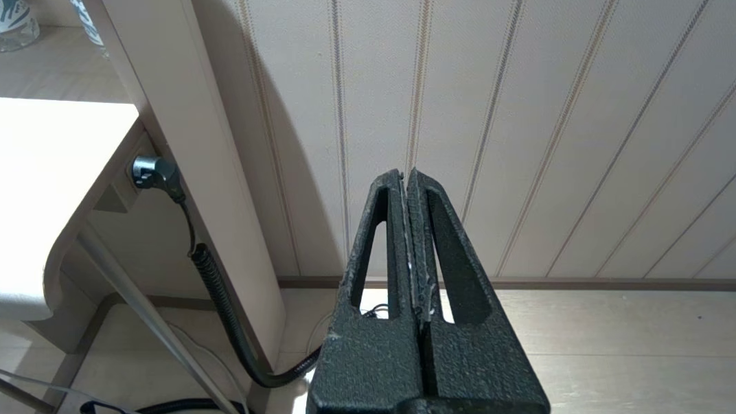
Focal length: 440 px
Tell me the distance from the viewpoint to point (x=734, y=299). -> 1.083 m
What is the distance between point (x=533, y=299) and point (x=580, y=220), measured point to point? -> 0.324 m
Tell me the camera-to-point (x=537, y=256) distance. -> 0.982 m
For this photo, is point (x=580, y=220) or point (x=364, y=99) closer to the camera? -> Point (x=364, y=99)
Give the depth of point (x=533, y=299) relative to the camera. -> 1.117 m
